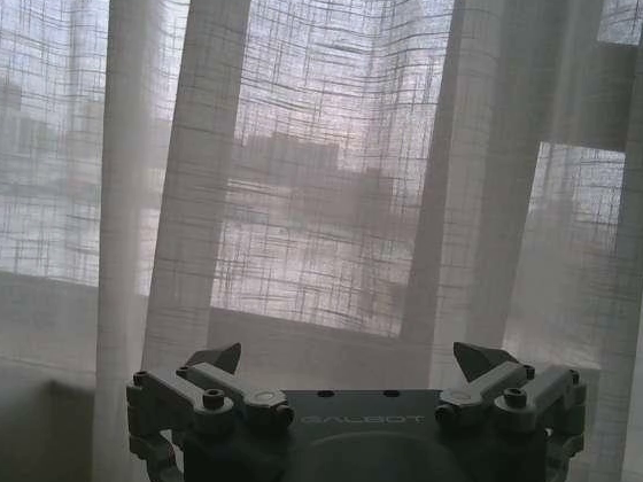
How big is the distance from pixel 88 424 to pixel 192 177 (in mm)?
346

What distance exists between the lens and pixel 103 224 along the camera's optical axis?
1.487 ft

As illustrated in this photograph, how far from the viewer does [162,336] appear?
414 millimetres

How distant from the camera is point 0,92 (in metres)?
0.487

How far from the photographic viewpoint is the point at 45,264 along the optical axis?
51.9cm

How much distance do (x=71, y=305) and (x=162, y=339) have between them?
0.187 m

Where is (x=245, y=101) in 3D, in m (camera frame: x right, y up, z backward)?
(-0.071, 0.129, -0.421)

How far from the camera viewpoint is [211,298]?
1.385ft

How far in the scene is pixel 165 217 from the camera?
409mm

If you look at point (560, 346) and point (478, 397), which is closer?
point (478, 397)

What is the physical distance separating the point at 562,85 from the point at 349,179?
0.784ft

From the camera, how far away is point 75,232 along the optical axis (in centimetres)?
52.1

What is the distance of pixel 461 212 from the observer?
0.412 metres

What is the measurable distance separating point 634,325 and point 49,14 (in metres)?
0.680

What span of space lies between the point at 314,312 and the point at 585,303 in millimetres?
261

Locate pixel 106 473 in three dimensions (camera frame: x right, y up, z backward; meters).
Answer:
(-0.222, -0.241, -0.464)

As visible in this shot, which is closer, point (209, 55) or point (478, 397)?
point (478, 397)

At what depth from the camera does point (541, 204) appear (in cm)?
46.6

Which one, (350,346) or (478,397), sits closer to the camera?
(478,397)

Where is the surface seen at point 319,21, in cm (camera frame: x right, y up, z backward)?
(-0.2, 21.3, -44.2)

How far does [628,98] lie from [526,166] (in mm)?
105
